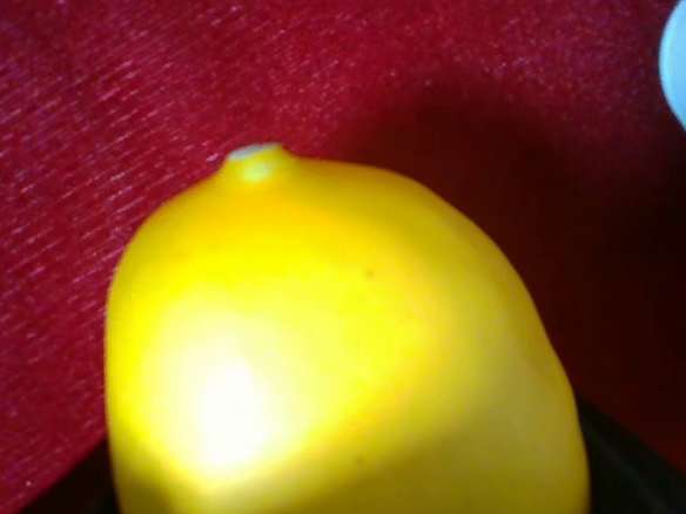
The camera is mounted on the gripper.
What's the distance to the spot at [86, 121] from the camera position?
~5 inches

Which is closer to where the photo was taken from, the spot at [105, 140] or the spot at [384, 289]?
The spot at [384, 289]

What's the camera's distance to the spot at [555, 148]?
~5 inches

